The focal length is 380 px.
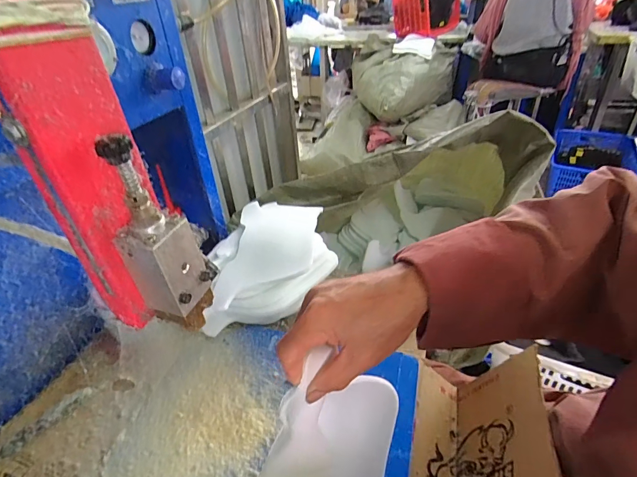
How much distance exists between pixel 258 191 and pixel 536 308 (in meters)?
0.870

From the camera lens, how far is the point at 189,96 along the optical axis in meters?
0.573

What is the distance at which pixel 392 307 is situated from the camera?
0.291 m

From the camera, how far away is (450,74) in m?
2.208

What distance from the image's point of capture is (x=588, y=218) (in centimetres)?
31.7

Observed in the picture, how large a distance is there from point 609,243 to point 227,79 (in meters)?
0.818

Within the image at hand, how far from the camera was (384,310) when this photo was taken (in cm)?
29.1

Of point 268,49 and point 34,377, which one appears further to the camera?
point 268,49

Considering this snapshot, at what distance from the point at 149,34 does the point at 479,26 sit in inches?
83.46

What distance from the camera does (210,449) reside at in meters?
0.431

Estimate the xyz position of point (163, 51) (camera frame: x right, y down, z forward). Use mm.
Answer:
(-207, -249, 506)

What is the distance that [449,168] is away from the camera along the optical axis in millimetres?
1043

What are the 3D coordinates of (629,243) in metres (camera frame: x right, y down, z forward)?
(0.234, 0.004, 0.291)

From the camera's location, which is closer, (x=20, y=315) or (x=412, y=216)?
(x=20, y=315)

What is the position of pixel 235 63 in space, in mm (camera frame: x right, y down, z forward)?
(-196, -414, 900)

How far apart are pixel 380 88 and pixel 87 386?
2.033 meters

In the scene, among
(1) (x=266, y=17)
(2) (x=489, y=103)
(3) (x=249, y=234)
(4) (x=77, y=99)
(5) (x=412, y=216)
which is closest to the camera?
(4) (x=77, y=99)

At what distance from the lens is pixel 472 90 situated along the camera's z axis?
6.692ft

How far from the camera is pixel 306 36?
2464 millimetres

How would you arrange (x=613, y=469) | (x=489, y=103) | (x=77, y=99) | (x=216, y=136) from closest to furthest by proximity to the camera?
(x=77, y=99) → (x=613, y=469) → (x=216, y=136) → (x=489, y=103)

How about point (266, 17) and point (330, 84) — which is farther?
point (330, 84)

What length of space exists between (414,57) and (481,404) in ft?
6.898

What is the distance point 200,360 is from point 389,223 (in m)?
0.705
